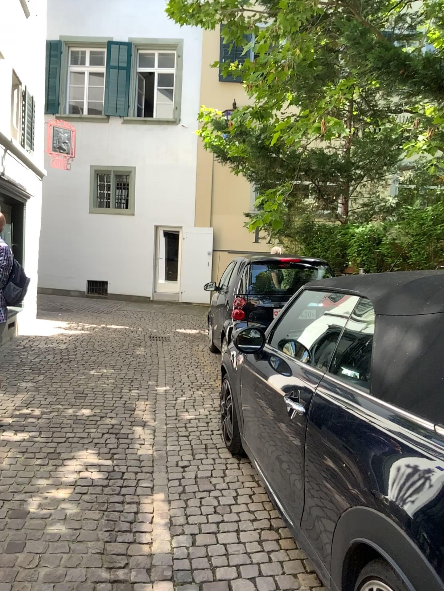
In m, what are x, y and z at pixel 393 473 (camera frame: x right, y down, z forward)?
(0.47, 0.50, 1.36)

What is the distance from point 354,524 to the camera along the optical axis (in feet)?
4.97

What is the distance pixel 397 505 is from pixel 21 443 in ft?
10.2

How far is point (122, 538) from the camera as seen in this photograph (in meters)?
2.53

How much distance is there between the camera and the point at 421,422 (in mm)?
1408

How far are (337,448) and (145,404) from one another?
3.31 m

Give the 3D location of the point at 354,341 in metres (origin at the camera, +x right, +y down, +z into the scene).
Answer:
(0.49, 0.18, 1.86)

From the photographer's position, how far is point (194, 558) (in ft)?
7.79

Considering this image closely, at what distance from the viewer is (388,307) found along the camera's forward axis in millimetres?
1818

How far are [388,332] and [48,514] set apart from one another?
2.11 meters

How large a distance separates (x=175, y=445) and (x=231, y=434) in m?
0.44

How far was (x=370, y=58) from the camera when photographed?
430 cm

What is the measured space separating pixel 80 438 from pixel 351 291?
266 cm

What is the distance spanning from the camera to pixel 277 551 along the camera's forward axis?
2438 mm

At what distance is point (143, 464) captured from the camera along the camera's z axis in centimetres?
344

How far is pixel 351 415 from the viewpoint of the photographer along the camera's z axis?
5.48 ft

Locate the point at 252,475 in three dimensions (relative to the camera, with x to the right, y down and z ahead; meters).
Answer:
(0.19, 1.22, 3.30)
